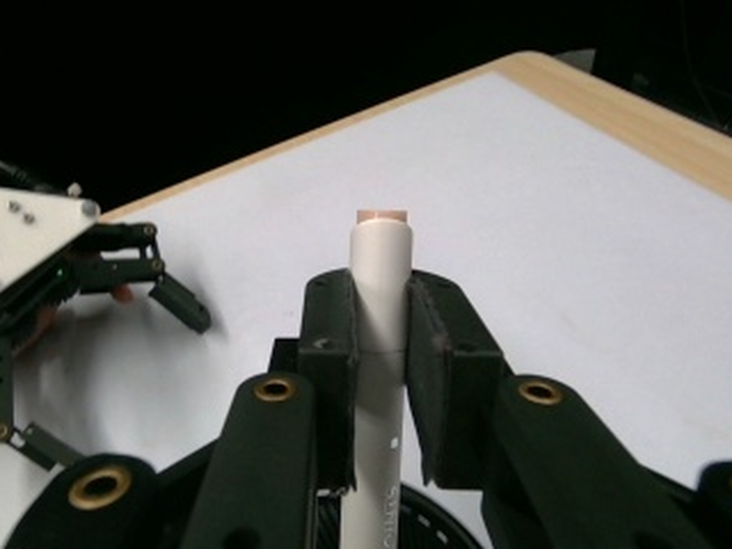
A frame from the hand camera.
In this image, the depth of pixel [438, 97] is roughly 448 millimetres.
Seen from the camera, pixel [108, 309] lies at a depth of 322 millimetres.
Measured from the camera, pixel [701, 58] is 1262 millimetres away.
The picture puts pixel [3, 346] at a depth of 224 millimetres.
Of pixel [21, 257] and pixel [714, 154], the more remote from the camera is pixel [714, 154].
Relative to the camera, pixel [406, 341] sits at a depth of 96 millimetres.
The straight-line distance between pixel [3, 346] and pixel [701, 58] is 1535 millimetres.
